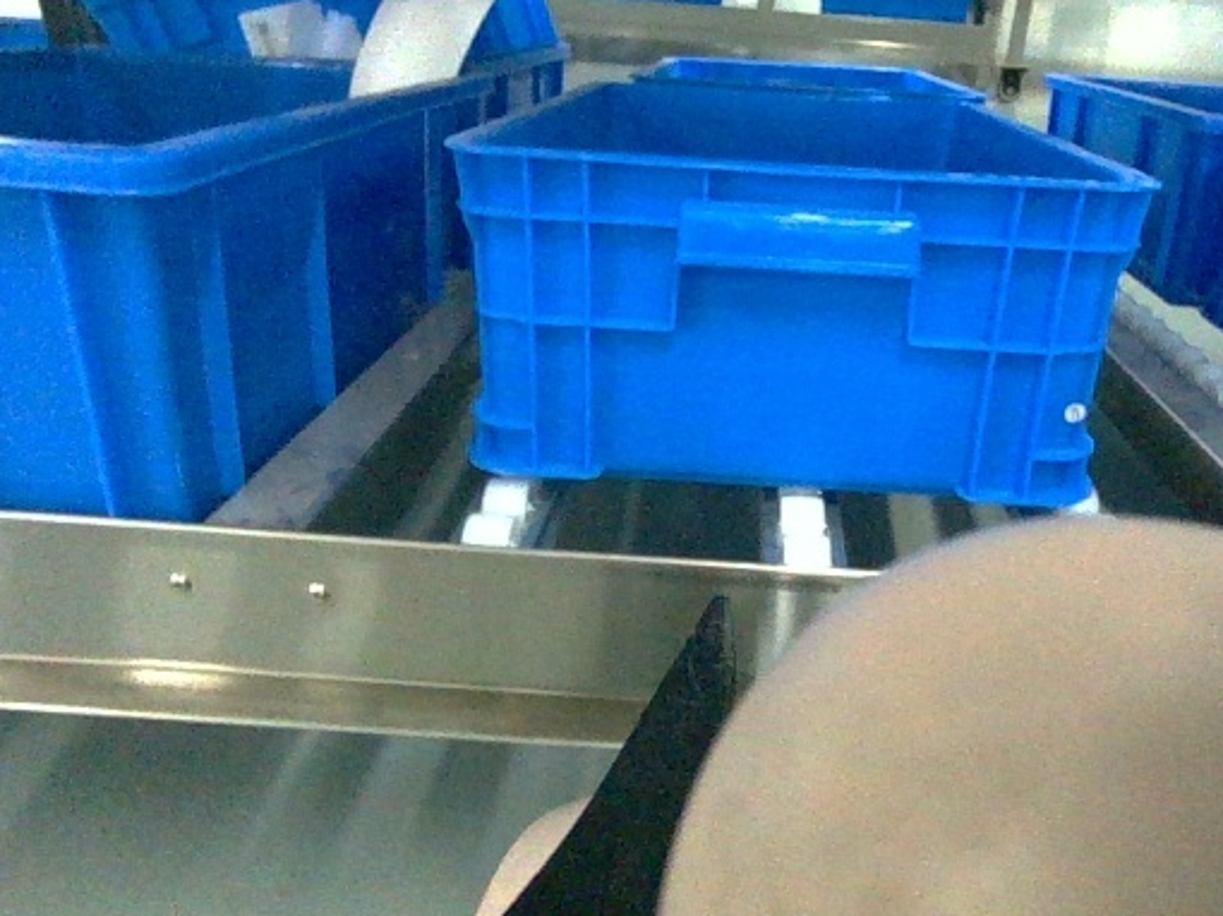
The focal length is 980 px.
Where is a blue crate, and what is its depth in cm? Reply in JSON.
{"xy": [715, 267], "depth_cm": 43.9}
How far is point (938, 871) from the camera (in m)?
0.061
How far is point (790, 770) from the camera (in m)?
0.072
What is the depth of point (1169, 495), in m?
0.564
